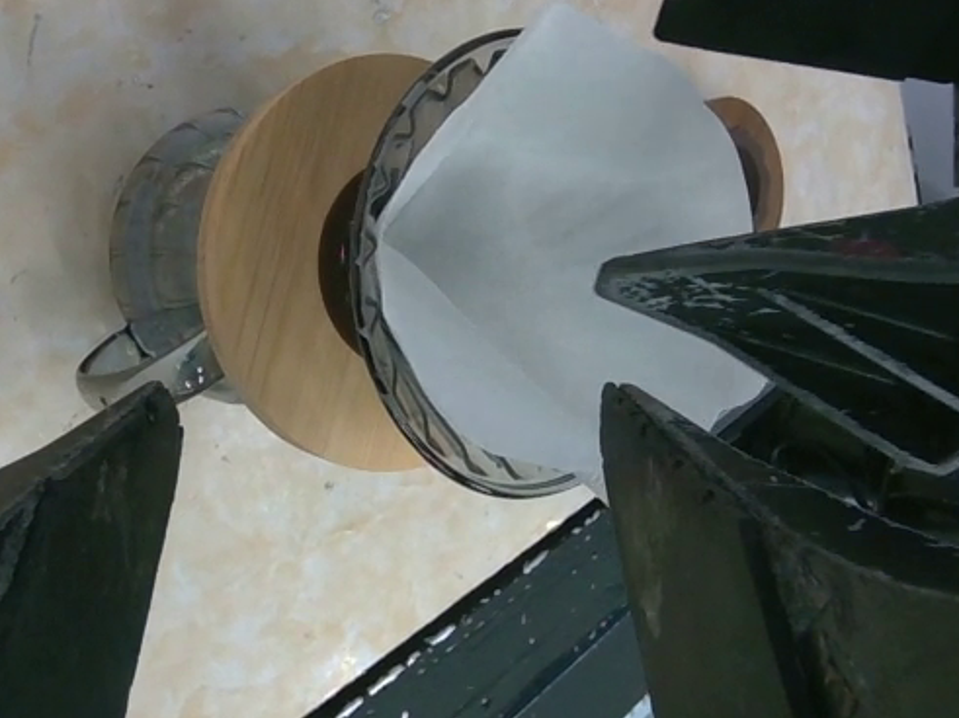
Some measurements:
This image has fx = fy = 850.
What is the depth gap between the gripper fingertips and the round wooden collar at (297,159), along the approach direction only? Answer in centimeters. 9.0
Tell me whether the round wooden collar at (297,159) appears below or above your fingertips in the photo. above
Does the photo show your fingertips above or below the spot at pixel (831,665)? above
